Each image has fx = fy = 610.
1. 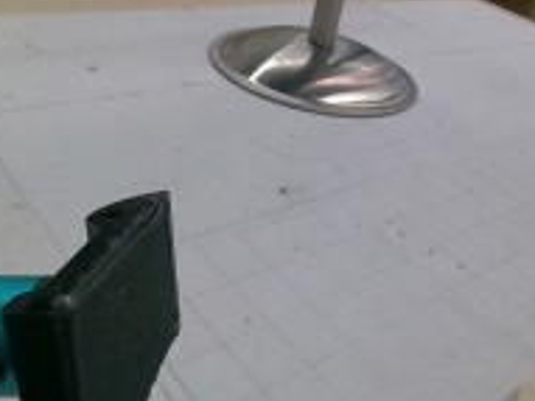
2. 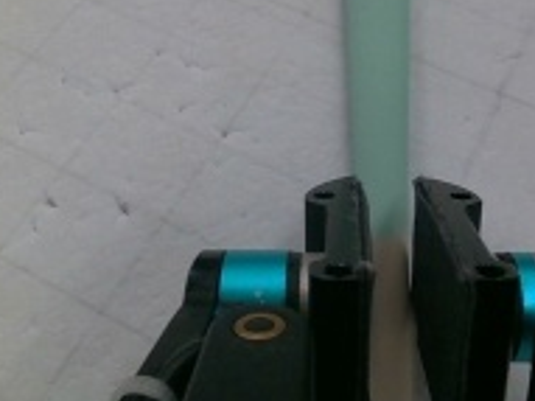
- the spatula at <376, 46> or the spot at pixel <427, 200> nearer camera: The spot at pixel <427, 200>
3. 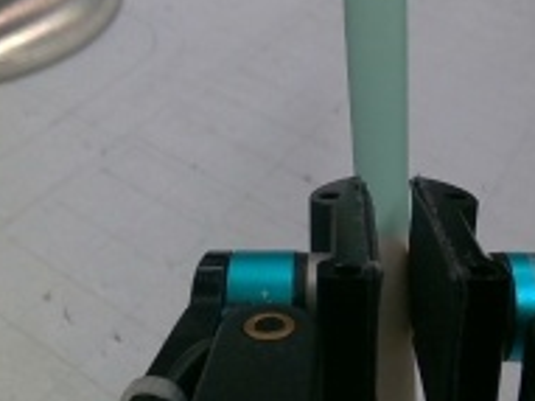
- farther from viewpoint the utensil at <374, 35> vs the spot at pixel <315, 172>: The spot at pixel <315, 172>
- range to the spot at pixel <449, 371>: 8 cm
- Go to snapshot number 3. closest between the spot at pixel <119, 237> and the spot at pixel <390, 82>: The spot at pixel <390, 82>
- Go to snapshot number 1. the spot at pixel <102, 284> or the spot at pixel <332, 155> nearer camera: The spot at pixel <102, 284>
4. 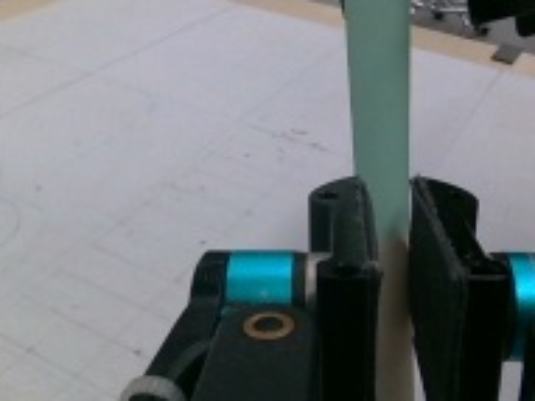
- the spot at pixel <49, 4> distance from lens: 56 cm
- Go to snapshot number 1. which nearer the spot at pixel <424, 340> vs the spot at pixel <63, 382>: The spot at pixel <63, 382>
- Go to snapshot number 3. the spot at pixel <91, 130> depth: 23 cm
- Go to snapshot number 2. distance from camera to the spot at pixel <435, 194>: 9 cm
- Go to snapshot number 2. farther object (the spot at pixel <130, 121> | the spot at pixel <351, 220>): The spot at pixel <130, 121>
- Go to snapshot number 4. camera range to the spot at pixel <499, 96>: 44 cm
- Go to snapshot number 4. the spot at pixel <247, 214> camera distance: 32 cm
